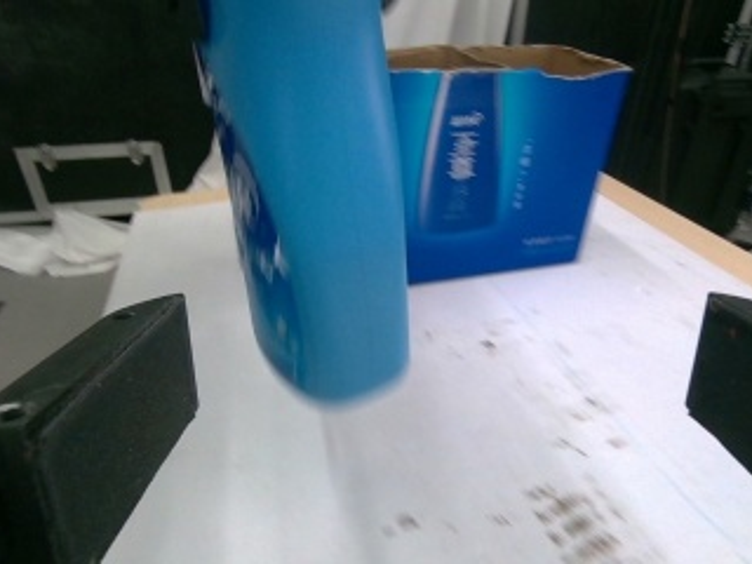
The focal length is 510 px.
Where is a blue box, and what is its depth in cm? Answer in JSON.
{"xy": [506, 111], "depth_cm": 35.1}
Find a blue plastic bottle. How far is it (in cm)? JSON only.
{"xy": [292, 52], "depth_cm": 11.2}
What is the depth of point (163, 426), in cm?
8.2
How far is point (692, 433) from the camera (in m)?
0.285
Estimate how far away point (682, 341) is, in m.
0.354
